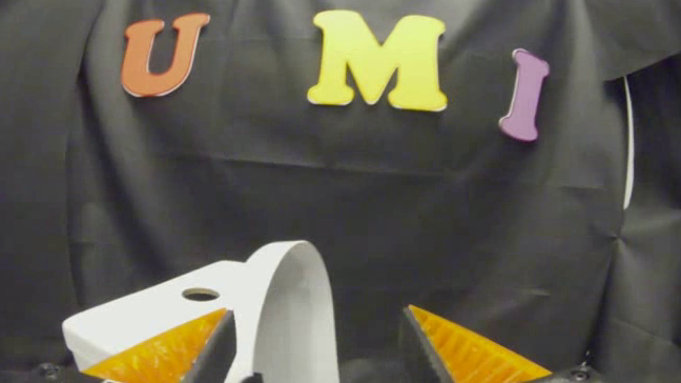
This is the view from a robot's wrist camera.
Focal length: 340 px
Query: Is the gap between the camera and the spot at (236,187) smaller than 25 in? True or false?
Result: False
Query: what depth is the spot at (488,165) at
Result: Depth: 974 mm.
